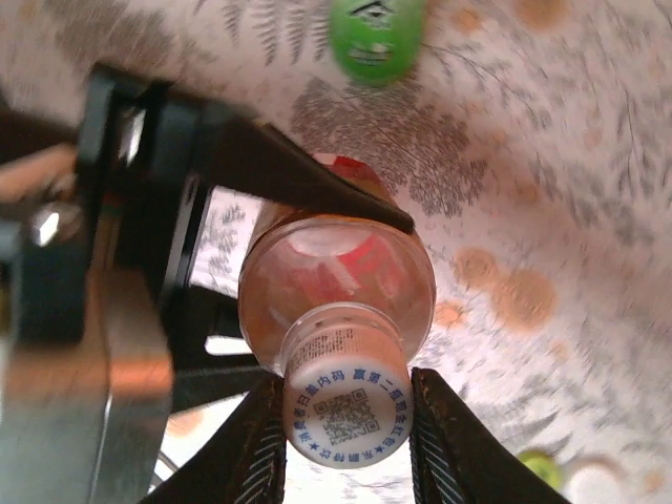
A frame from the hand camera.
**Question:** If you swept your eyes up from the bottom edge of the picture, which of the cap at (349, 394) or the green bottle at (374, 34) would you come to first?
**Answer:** the cap

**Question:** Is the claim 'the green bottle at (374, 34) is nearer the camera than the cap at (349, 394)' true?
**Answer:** no

